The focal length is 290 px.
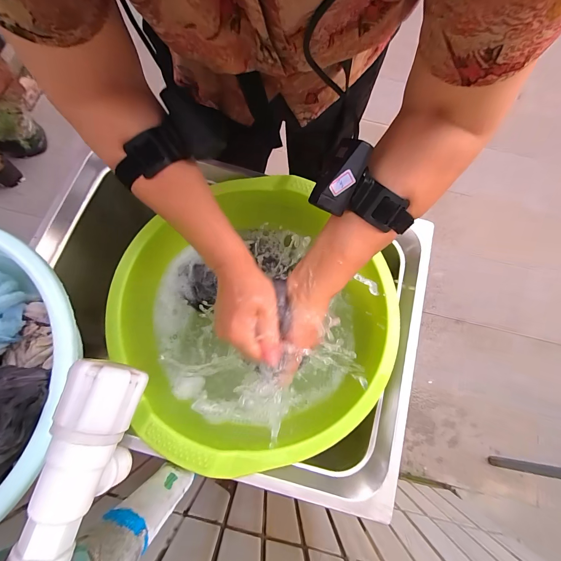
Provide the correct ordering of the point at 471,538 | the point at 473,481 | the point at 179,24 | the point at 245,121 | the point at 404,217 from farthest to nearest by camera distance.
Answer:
1. the point at 473,481
2. the point at 471,538
3. the point at 245,121
4. the point at 404,217
5. the point at 179,24

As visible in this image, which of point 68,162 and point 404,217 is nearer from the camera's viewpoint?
point 404,217

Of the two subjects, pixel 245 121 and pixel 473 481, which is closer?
pixel 245 121

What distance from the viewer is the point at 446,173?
0.254 meters

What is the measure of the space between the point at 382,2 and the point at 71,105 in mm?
266

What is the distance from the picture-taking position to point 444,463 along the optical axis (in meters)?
1.032

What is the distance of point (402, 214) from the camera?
278 millimetres

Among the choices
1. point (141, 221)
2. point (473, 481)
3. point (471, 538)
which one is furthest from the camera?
point (473, 481)

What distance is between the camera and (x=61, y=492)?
4.90 inches

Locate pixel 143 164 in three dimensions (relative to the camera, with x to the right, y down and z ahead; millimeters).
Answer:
(-132, -113, 278)

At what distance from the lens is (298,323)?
32.4cm

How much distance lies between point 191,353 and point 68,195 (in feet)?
1.023

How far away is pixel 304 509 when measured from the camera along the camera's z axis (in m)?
0.595

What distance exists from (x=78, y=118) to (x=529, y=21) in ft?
1.117

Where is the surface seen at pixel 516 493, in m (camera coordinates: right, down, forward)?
(0.836, 0.756, 1.016)

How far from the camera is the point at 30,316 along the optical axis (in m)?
0.339

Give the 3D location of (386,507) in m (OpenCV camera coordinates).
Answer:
(0.131, 0.282, 0.356)

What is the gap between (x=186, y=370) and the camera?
361 millimetres

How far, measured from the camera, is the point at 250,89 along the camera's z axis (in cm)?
38.5

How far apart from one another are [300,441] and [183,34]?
431 millimetres

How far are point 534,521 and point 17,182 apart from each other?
247.1cm

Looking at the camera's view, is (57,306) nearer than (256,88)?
Yes

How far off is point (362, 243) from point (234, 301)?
0.492 ft
